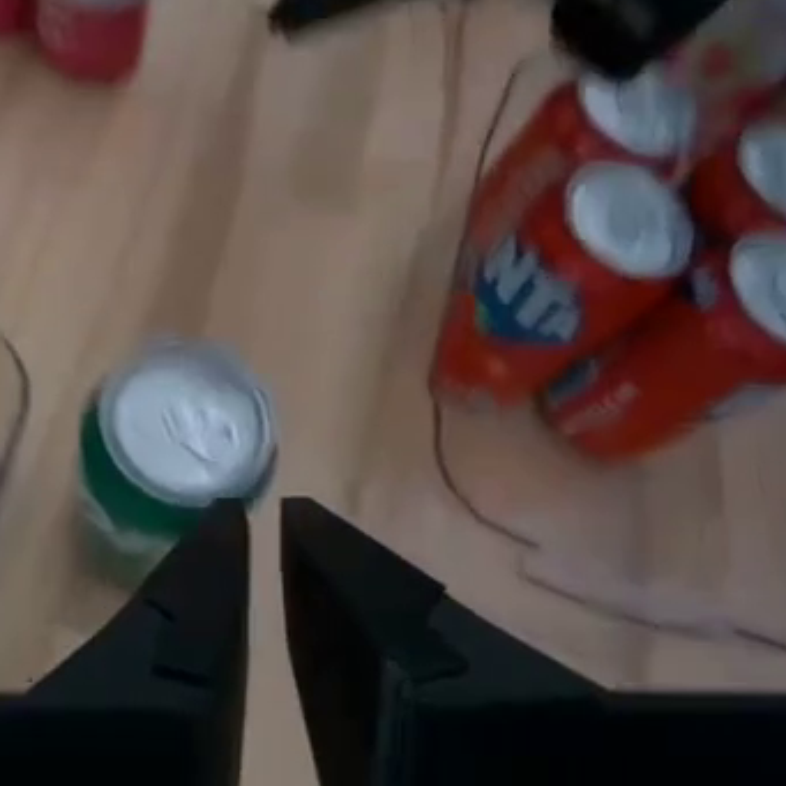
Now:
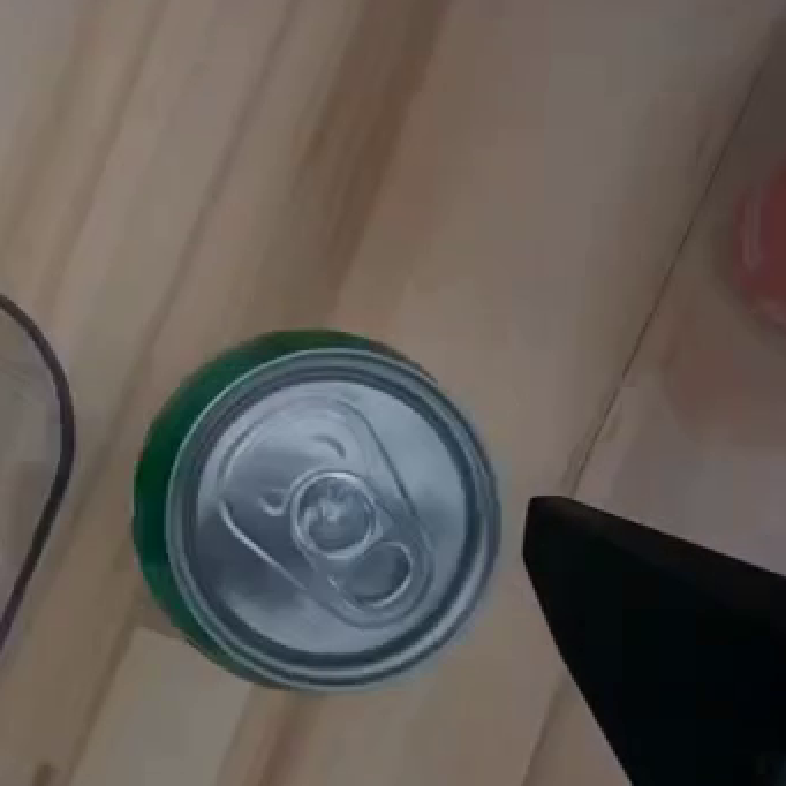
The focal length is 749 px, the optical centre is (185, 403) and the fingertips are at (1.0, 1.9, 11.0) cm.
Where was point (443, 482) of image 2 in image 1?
[246, 414]
